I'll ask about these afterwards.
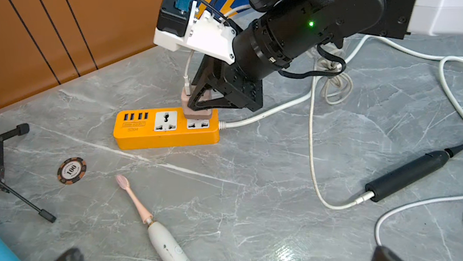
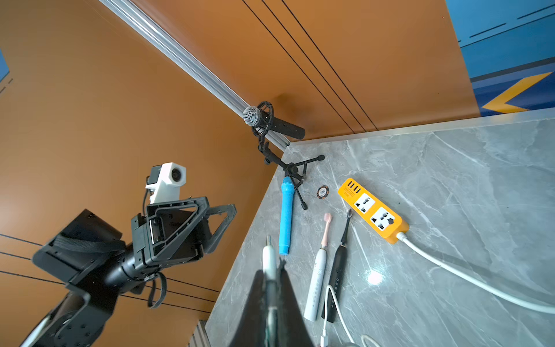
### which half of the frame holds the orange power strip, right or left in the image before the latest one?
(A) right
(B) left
(B) left

